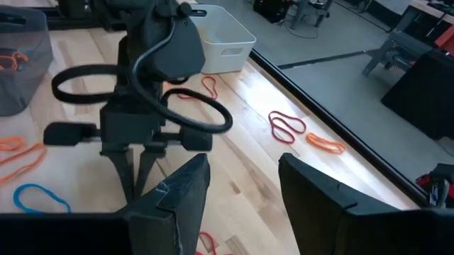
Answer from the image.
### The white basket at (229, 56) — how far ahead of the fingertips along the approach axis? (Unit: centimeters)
43.9 cm along the approach axis.

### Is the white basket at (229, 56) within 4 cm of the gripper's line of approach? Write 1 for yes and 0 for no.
1

